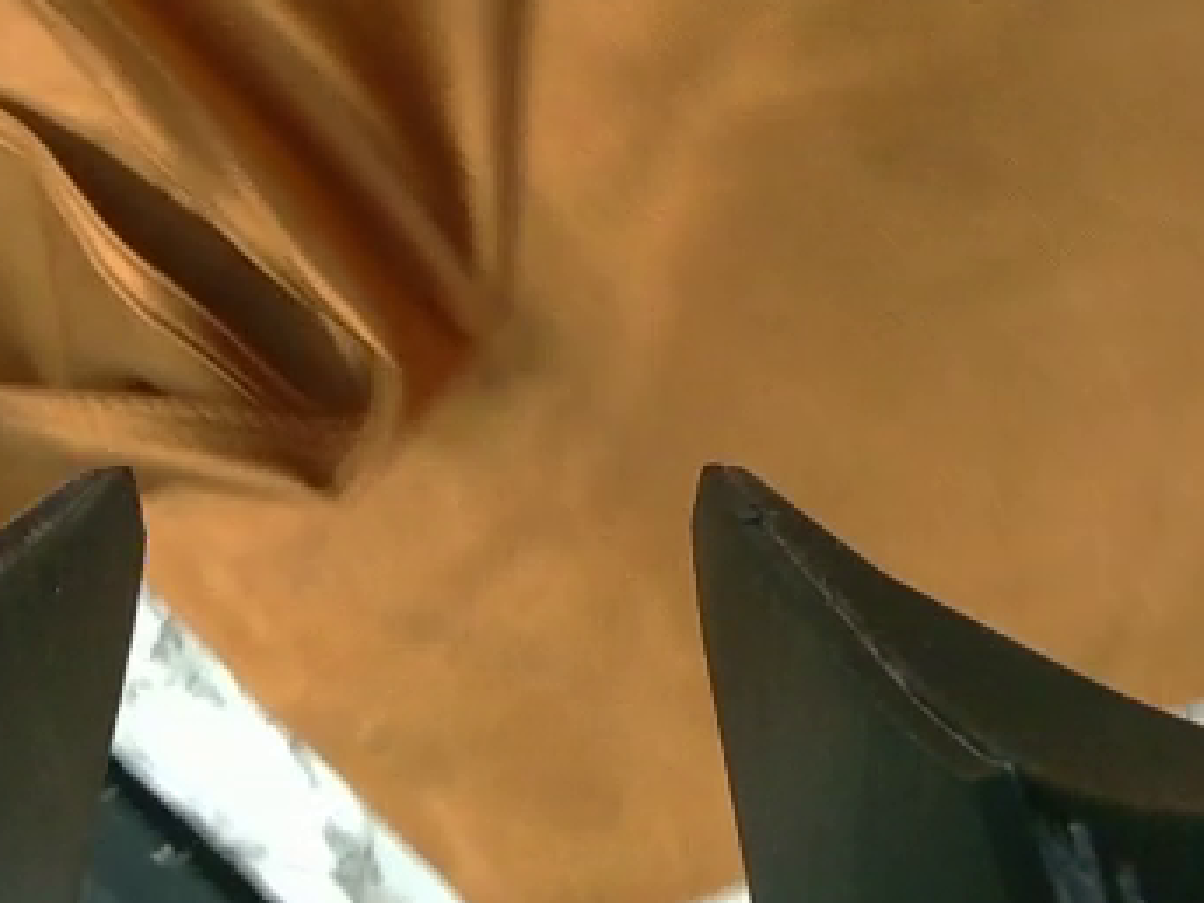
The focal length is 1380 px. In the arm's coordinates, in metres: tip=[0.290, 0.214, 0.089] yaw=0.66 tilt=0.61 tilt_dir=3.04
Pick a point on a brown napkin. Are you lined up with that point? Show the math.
Brown napkin: pixel (586, 15)
Spot straight below the gripper: (645, 250)
Offset right in the image: about -0.009 m
Offset up in the image: about 0.035 m
Image right, in the arm's axes = (cos(yaw), sin(yaw)) = (cos(0.66), sin(0.66)) = (0.790, 0.613)
Image up, in the arm's axes = (-sin(yaw), cos(yaw)) = (-0.613, 0.790)
Move = offset right * image right + offset up * image up = -0.009 * (0.790, 0.613) + 0.035 * (-0.613, 0.790) = (-0.029, 0.022) m
Target = tip + move = (0.290, 0.214) + (-0.029, 0.022) = (0.261, 0.236) m
Length of the move = sqrt((-0.029)^2 + 0.022^2) = 0.036 m
Lined up (within 0.02 m)? 0.036 >= 0.02, so no
